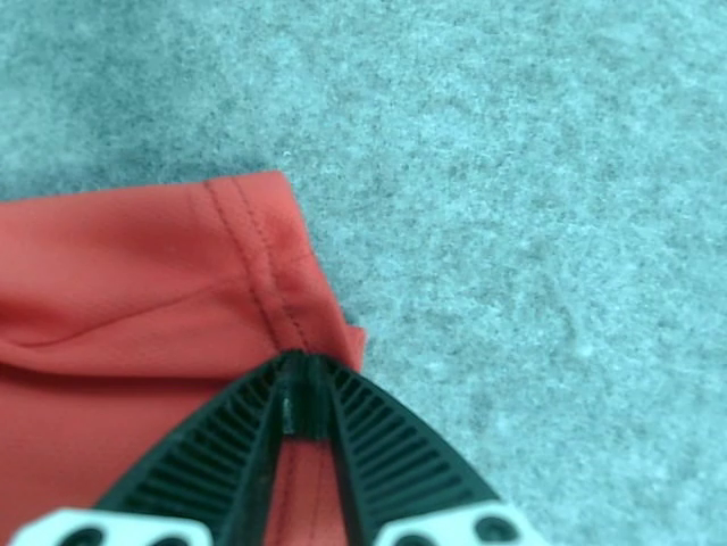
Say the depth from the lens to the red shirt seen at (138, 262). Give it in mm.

122 mm.

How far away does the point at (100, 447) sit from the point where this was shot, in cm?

11.9 cm.

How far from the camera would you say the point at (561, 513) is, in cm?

13.3 cm.

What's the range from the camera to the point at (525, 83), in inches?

6.1 in.

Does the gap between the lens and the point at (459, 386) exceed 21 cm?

No.

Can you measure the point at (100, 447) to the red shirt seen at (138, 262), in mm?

44 mm.

